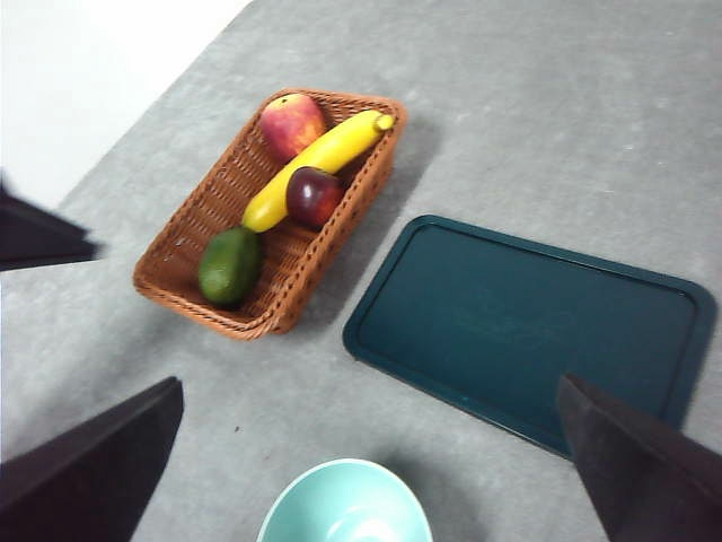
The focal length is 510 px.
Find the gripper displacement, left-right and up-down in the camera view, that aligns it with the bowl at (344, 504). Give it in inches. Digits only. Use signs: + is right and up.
(-0.8, -8.9)
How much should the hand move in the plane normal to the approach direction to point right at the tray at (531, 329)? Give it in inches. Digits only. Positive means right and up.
(+5.2, -4.8)
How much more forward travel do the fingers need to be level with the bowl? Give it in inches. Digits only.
7.3
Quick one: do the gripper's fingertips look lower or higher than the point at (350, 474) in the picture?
higher
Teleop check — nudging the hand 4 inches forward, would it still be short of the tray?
yes
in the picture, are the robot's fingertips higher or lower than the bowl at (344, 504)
higher
